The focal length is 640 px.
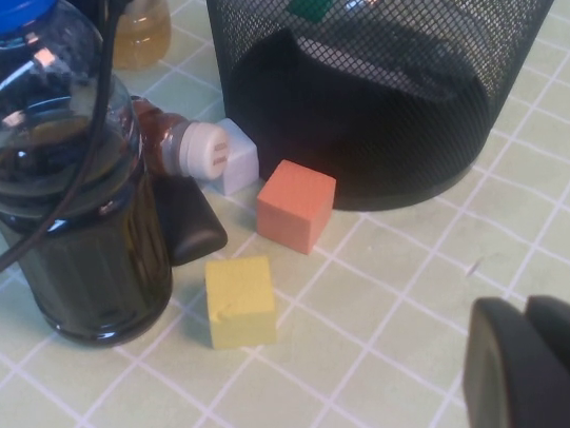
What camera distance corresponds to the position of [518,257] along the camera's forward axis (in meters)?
0.384

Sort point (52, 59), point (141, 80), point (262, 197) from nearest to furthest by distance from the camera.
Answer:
point (52, 59)
point (262, 197)
point (141, 80)

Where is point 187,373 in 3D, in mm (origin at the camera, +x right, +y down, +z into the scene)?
(-51, 84, 333)

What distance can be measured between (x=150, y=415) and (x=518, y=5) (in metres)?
0.274

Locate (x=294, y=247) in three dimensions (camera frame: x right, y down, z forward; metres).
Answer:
(0.006, 0.020, 0.381)

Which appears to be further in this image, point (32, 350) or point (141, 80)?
point (141, 80)

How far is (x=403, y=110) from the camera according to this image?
35.1 cm

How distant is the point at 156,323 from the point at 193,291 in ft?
0.091

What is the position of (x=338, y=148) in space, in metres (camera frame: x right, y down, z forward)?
(0.031, -0.038, 0.371)

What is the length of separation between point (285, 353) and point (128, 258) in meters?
0.100

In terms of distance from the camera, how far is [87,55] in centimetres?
23.9

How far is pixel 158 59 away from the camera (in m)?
0.480

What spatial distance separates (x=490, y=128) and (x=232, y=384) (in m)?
0.228

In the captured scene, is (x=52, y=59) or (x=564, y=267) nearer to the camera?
(x=52, y=59)

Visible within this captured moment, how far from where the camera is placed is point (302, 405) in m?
0.323

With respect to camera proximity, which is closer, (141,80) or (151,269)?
(151,269)

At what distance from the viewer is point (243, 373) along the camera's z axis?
33.3cm

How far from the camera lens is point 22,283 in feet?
1.203

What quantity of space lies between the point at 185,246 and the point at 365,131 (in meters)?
0.122

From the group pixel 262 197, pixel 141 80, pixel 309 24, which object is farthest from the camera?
pixel 141 80

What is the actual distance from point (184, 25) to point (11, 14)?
320mm

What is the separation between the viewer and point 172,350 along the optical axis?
0.341 meters

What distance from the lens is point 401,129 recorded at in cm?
36.1
